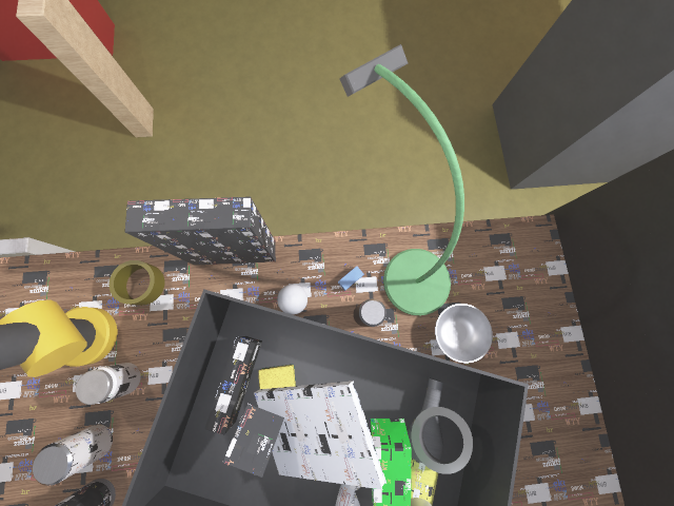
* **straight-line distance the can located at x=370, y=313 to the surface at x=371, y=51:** 74.5 inches
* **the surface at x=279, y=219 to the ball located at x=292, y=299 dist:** 42.7 inches
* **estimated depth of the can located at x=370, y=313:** 24.9 inches
